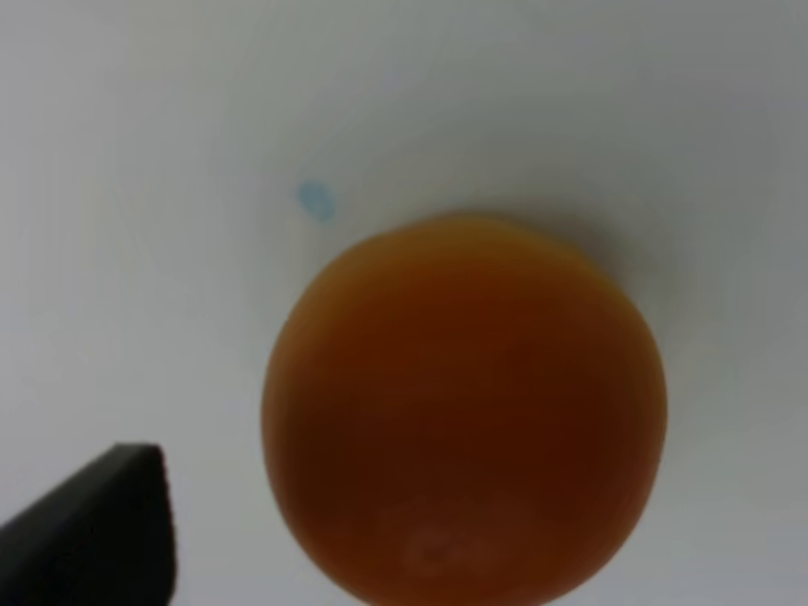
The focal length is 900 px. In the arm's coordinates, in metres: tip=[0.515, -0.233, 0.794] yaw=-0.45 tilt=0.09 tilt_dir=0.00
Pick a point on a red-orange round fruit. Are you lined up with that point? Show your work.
Red-orange round fruit: at (463, 404)
Going straight down, the gripper lands at: (507, 458)
Error right in the picture ≈ -0.005 m
Error up in the picture ≈ 0.006 m
Picture right, in the arm's axes = (cos(yaw), sin(yaw)) = (cos(-0.45), sin(-0.45)) = (0.900, -0.435)
Picture up, in the arm's axes = (-sin(yaw), cos(yaw)) = (0.435, 0.900)
Move = error right × picture right + error up × picture up = -0.005 × (0.900, -0.435) + 0.006 × (0.435, 0.900) = (-0.002, 0.008) m
Goal = tip + move = (0.515, -0.233) + (-0.002, 0.008) = (0.513, -0.225) m
Length of the move = √((-0.002)² + 0.008²) = 0.008 m
Lined up (within 0.02 m)? 0.008 < 0.02, so yes
